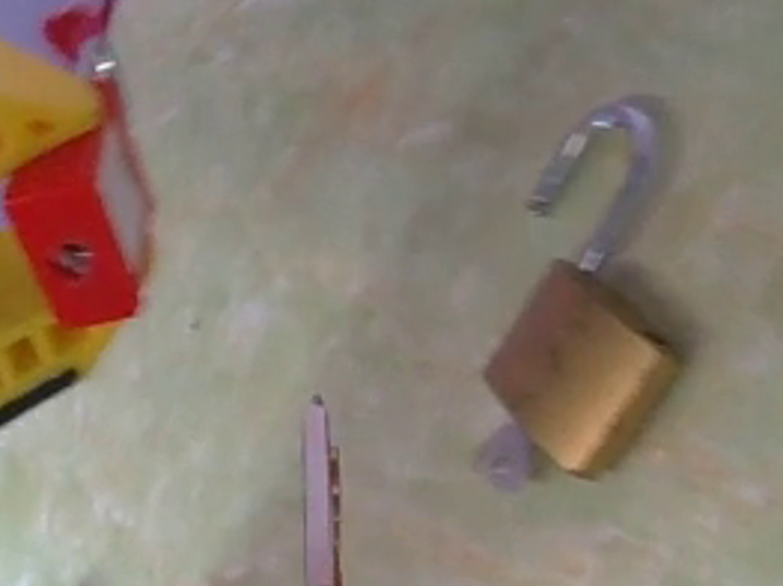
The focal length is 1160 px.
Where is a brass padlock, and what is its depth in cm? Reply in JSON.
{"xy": [582, 367], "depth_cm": 29.1}
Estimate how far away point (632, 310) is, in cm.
29.9
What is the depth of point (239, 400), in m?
0.447
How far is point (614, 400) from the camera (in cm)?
28.4
